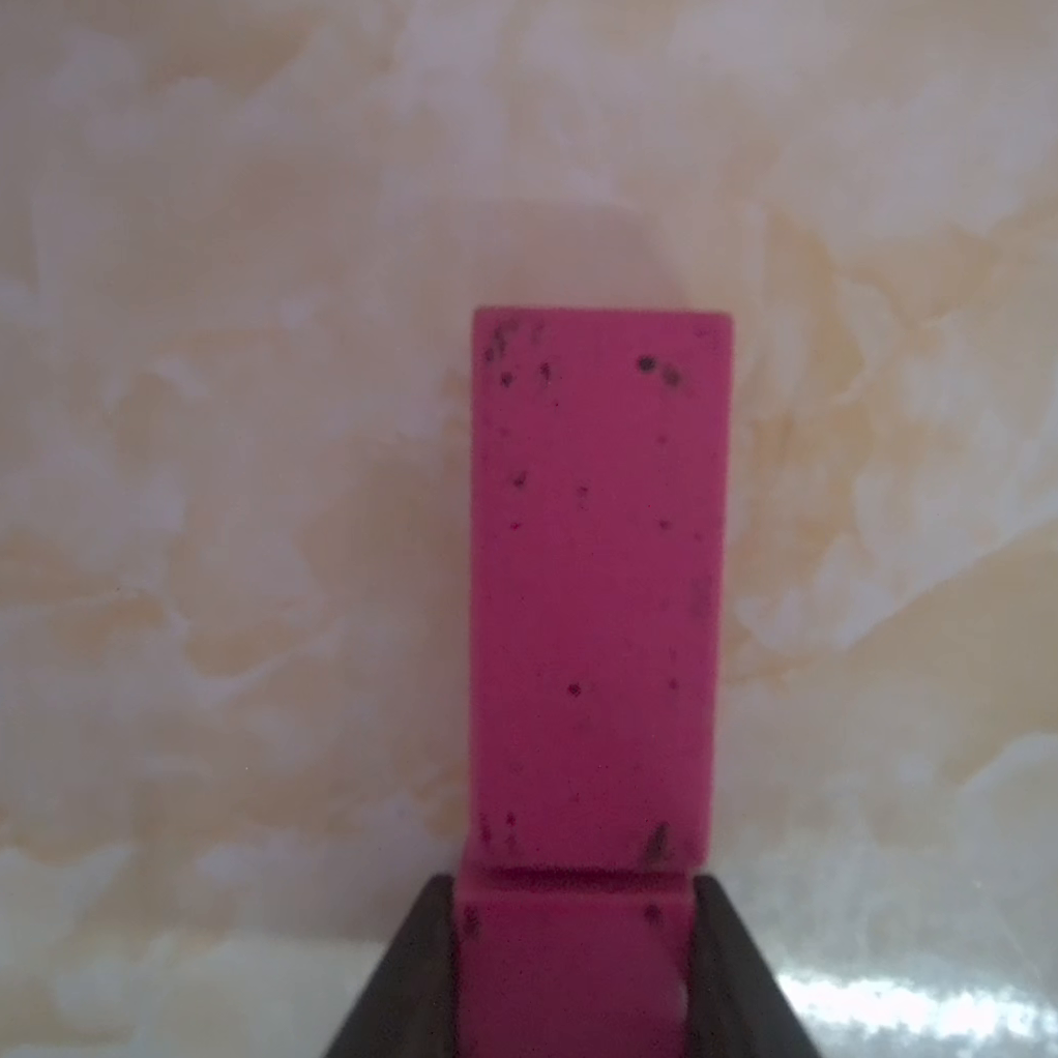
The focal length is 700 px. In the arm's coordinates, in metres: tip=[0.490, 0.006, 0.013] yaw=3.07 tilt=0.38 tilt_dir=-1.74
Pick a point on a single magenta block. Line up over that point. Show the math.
Single magenta block: pixel (601, 585)
Going straight down, the gripper lands at: (573, 909)
Error right in the image ≈ 0.003 m
Error up in the image ≈ 0.045 m
Image right, in the arm's axes = (cos(yaw), sin(yaw)) = (cos(3.07), sin(3.07)) = (-0.997, 0.072)
Image up, in the arm's axes = (-sin(yaw), cos(yaw)) = (-0.072, -0.997)
Move = error right · image right + error up · image up = 0.003 · (-0.997, 0.072) + 0.045 · (-0.072, -0.997) = (-0.006, -0.045) m
New position = tip + move = (0.490, 0.006) + (-0.006, -0.045) = (0.484, -0.039) m
Distance to move = √((-0.006)² + (-0.045)²) = 0.045 m
Lined up before the move (within 0.02 m)? 0.045 ≥ 0.02, so no
